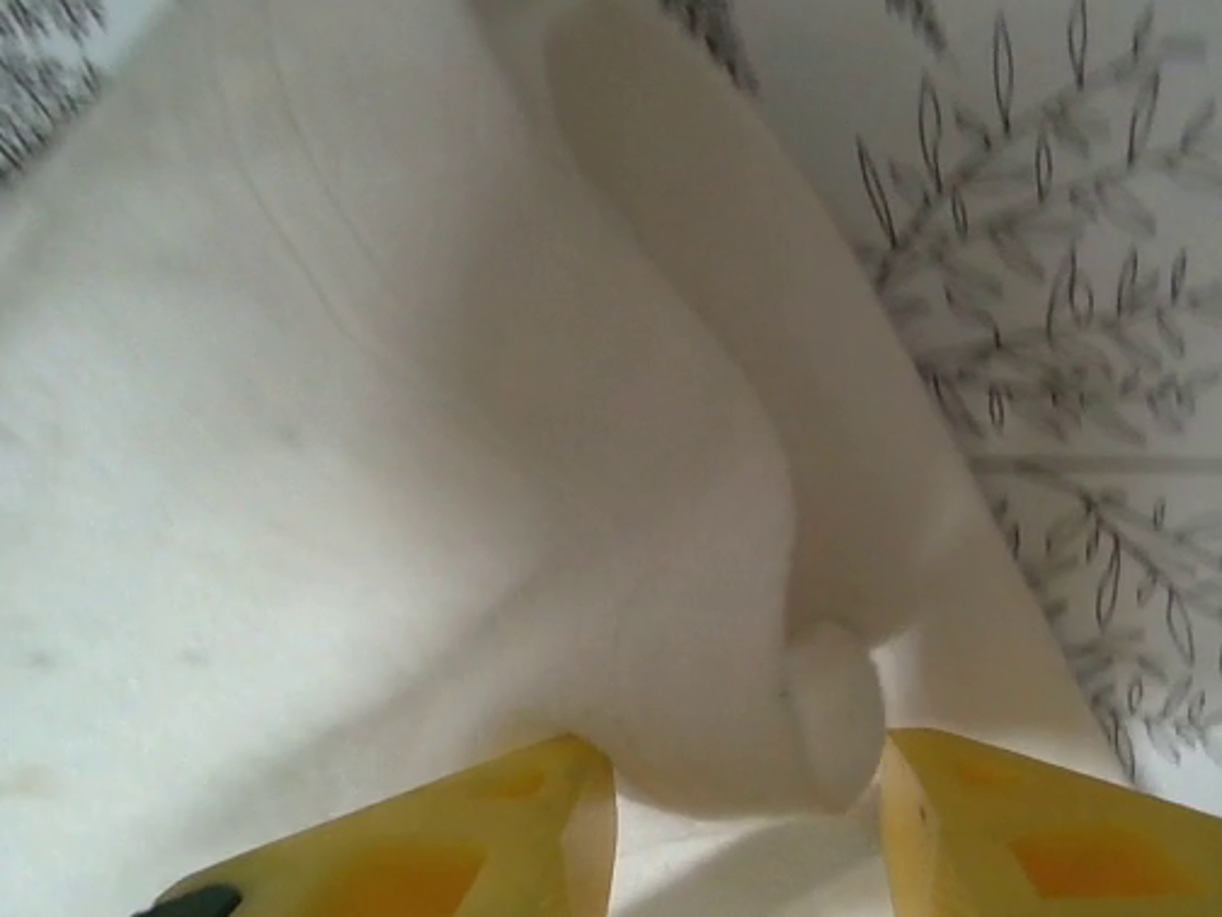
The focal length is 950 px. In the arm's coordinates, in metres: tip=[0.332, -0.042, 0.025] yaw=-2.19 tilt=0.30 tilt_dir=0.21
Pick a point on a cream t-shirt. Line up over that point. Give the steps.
Cream t-shirt: at (318, 391)
Spot straight below the gripper: (749, 774)
Offset right in the image ≈ -0.040 m
Offset up in the image ≈ 0.038 m
Image right, in the arm's axes = (cos(yaw), sin(yaw)) = (cos(-2.19), sin(-2.19)) = (-0.580, -0.814)
Image up, in the arm's axes = (-sin(yaw), cos(yaw)) = (0.814, -0.580)
Move = offset right × image right + offset up × image up = -0.040 × (-0.580, -0.814) + 0.038 × (0.814, -0.580) = (0.054, 0.011) m
Goal = tip + move = (0.332, -0.042) + (0.054, 0.011) = (0.386, -0.031) m
Length of the move = √(0.054² + 0.011²) = 0.055 m
Already lined up (within 0.02 m)? 0.055 ≥ 0.02, so no
